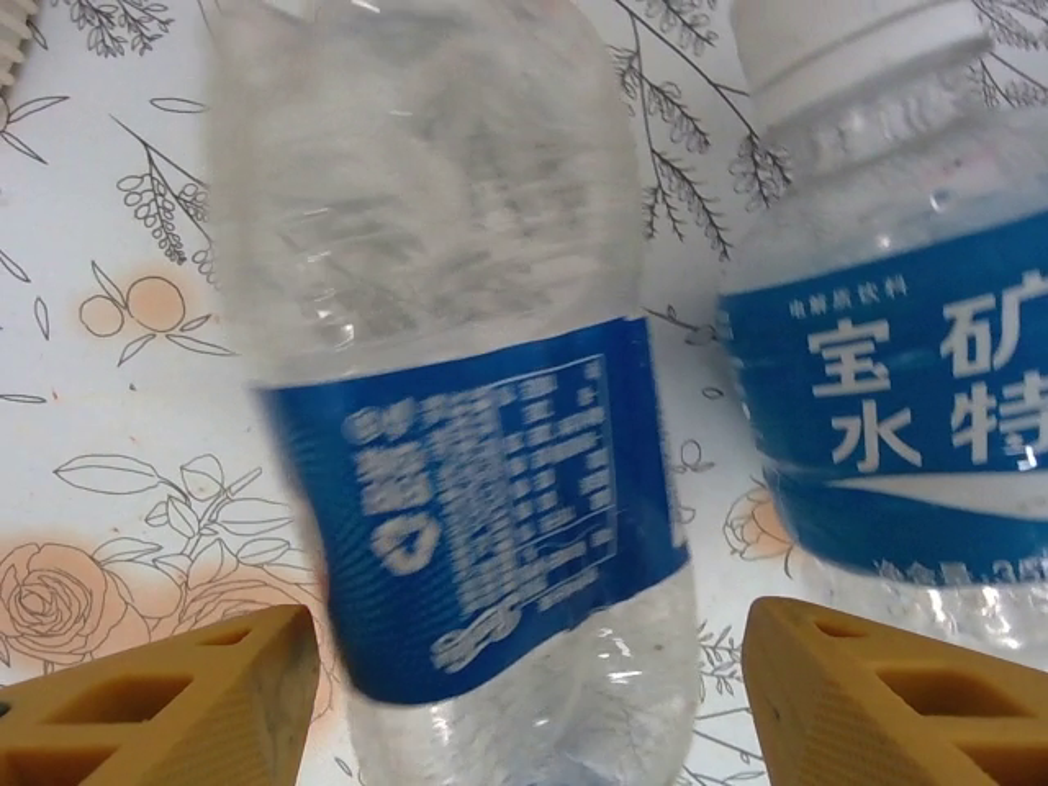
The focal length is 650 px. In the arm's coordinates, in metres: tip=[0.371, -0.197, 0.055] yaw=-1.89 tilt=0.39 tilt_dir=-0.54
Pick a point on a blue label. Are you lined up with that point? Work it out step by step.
Blue label: at (893, 375)
Going straight down, the gripper lands at: (511, 544)
Error right in the picture: about 0.046 m
Error up in the picture: about 0.037 m
Picture right, in the arm's axes = (cos(yaw), sin(yaw)) = (cos(-1.89), sin(-1.89)) = (-0.314, -0.949)
Picture up, in the arm's axes = (-sin(yaw), cos(yaw)) = (0.949, -0.314)
Move = error right * picture right + error up * picture up = 0.046 * (-0.314, -0.949) + 0.037 * (0.949, -0.314) = (0.021, -0.055) m
Target = tip + move = (0.371, -0.197) + (0.021, -0.055) = (0.392, -0.252) m
Length of the move = sqrt(0.021^2 + (-0.055)^2) = 0.059 m
Lined up (within 0.02 m)? 0.059 >= 0.02, so no
